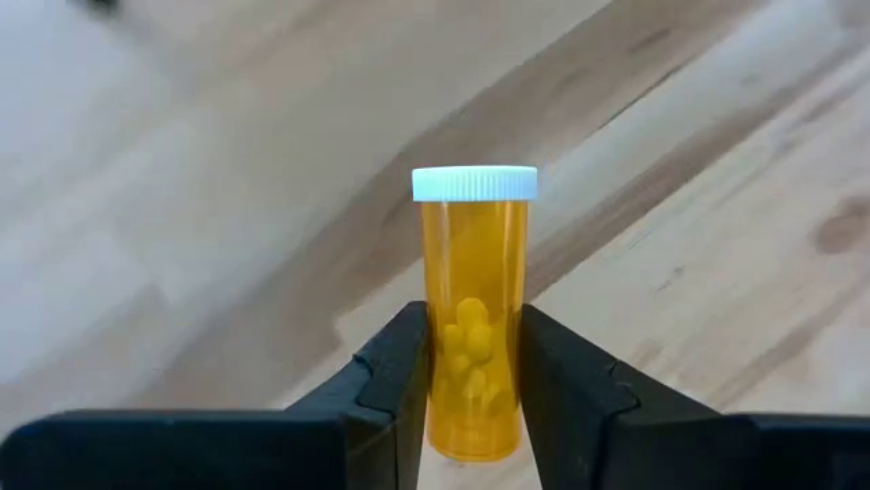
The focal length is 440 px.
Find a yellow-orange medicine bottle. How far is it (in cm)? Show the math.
Location: (472, 198)
Edges: (474, 166), (474, 460)
Span in pixels = 460 - 166 = 294 px
Real span ≈ 6.1 cm
Distance = focal length × real span / span in pixels = 440 × 6.1 / 294 = 9.1 cm
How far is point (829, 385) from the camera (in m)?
0.212
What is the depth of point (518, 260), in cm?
9.3
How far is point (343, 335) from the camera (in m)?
0.189
